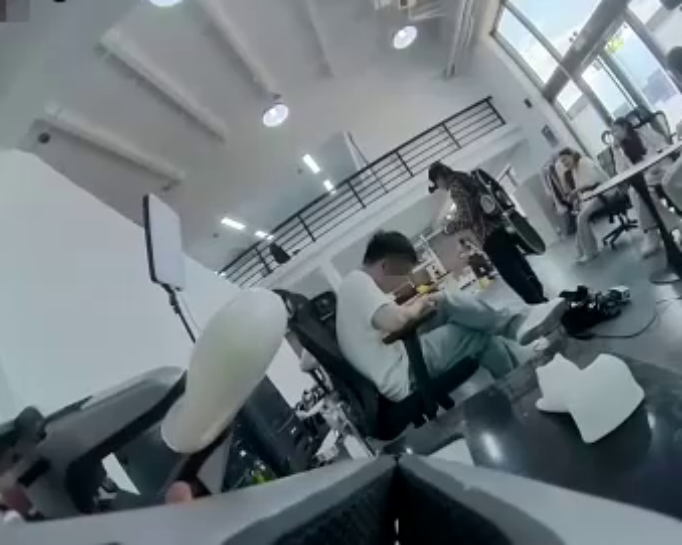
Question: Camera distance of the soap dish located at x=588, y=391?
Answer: 27.3 cm

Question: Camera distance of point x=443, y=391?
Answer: 116.3 cm

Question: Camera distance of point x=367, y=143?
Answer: 715.2 cm

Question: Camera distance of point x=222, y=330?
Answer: 11.1 cm

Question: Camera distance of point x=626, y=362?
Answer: 31.5 cm

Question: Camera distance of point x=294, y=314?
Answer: 131.6 cm

